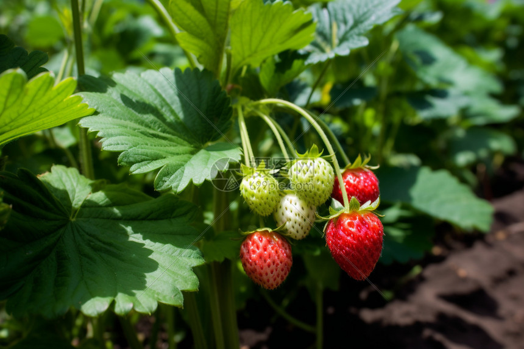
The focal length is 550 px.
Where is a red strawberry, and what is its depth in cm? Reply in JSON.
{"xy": [355, 242], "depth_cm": 26.2}
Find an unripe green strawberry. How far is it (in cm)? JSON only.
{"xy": [312, 177], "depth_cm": 26.3}
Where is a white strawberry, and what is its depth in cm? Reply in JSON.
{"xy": [295, 216], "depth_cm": 27.3}
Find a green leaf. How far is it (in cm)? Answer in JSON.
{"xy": [162, 123], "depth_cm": 28.9}
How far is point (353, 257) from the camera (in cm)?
26.8
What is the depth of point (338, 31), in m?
0.343
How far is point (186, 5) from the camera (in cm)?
28.3
